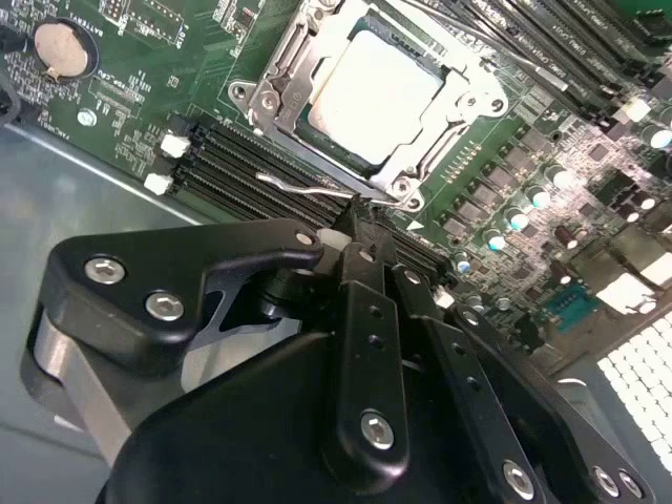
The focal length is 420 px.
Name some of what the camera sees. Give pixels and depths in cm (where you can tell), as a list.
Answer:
- cpu cover (425, 158): 18.5 cm
- coin battery (58, 47): 16.1 cm
- thin wire locking lever (306, 191)

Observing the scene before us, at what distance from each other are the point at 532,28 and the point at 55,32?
184 millimetres

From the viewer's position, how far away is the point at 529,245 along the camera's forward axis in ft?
0.70

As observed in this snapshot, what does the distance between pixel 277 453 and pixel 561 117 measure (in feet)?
0.59

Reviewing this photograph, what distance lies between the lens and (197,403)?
0.199 feet

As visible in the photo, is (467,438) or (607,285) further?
(607,285)

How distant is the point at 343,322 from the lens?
85 millimetres

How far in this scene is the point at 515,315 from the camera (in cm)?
24.0

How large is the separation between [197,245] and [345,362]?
0.132 feet

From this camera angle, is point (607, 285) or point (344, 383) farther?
point (607, 285)

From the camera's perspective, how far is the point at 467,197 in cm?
19.8

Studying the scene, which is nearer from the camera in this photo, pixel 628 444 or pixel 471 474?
pixel 471 474

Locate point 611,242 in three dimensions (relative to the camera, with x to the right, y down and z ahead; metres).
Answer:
(0.141, -0.004, 0.209)

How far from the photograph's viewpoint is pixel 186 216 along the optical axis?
201 millimetres

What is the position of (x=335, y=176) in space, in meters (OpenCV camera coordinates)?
(0.001, -0.034, 0.195)

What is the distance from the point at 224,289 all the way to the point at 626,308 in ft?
0.64

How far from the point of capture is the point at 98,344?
0.07m

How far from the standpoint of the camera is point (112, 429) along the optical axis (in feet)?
0.21
